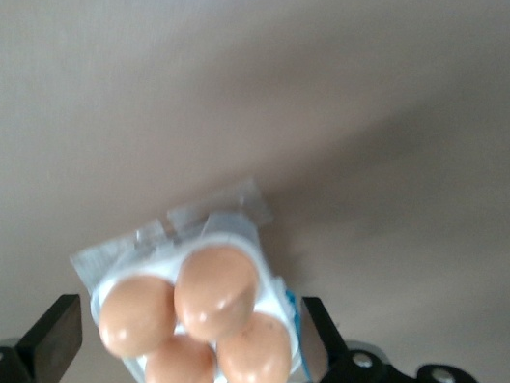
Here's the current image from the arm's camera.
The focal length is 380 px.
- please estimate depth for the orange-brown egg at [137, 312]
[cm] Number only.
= 18.3
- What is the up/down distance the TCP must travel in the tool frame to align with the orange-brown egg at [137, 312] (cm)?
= down: 1.3
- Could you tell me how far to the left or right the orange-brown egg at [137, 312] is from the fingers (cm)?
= left: 2.9
